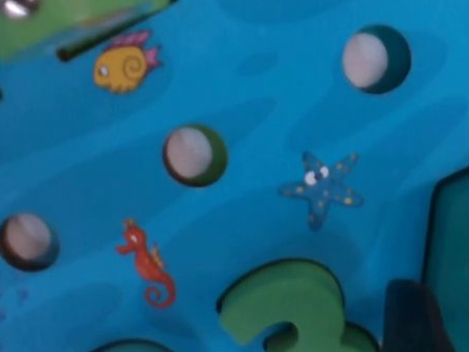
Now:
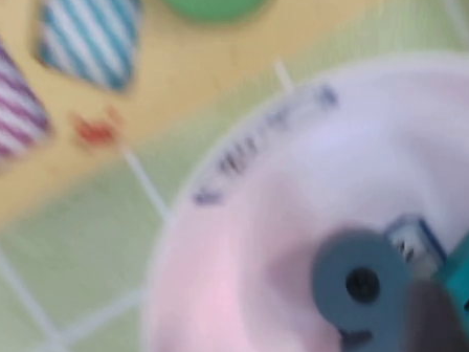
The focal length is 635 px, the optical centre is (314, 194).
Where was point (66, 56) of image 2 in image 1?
out of view
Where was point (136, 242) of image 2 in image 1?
out of view
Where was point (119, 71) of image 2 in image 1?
out of view
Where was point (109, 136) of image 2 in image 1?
out of view
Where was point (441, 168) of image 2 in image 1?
out of view
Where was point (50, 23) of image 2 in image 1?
out of view
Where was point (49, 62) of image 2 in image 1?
out of view
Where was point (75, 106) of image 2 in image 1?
out of view
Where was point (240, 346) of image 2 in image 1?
out of view
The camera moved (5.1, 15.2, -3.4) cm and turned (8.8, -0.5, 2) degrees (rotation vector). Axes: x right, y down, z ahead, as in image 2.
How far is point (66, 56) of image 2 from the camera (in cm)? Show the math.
In image 1: out of view, so can't triangulate
Depth by eye: about 16.9 cm
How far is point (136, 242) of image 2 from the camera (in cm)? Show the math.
In image 1: out of view, so can't triangulate
Depth by eye: about 18.4 cm
